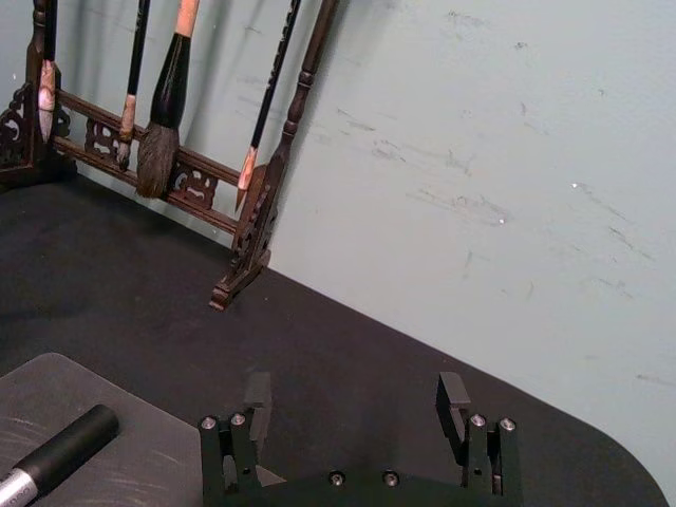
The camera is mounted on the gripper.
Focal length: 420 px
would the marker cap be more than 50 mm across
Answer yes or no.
no

